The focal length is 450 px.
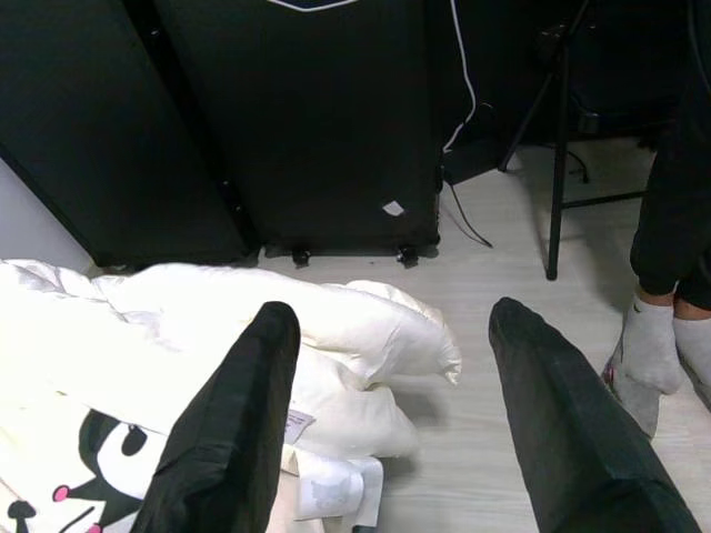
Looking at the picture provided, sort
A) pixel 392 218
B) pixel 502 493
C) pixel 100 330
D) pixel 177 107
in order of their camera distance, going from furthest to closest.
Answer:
pixel 392 218
pixel 177 107
pixel 502 493
pixel 100 330

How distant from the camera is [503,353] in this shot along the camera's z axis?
0.09 meters

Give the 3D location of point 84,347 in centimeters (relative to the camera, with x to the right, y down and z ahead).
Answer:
(-22.3, 6.7, 36.6)

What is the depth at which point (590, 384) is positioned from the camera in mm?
71

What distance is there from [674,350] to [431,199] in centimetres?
52.2

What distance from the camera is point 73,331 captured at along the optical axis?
37.6 centimetres

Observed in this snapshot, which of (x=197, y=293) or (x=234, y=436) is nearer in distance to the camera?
(x=234, y=436)

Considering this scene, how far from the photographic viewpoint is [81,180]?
973 millimetres

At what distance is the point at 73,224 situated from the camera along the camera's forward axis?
107.5cm

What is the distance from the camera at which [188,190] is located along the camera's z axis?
968mm

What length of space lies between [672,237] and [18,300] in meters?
0.83

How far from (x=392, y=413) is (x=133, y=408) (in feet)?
0.83

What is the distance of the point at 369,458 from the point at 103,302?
0.916ft

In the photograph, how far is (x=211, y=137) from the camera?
2.982 ft

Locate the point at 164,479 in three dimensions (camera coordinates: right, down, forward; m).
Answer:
(-0.026, 0.029, 0.060)

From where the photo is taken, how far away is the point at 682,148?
0.59 meters

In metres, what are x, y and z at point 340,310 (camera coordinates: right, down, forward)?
(-0.019, 0.044, 0.427)

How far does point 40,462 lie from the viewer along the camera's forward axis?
0.34 metres

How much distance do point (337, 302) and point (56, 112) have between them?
0.77 m

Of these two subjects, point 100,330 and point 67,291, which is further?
point 67,291

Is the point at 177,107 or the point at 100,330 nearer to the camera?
the point at 100,330

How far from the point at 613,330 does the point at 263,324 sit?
3.212 ft

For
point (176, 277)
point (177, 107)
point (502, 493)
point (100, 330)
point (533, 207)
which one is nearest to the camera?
point (100, 330)
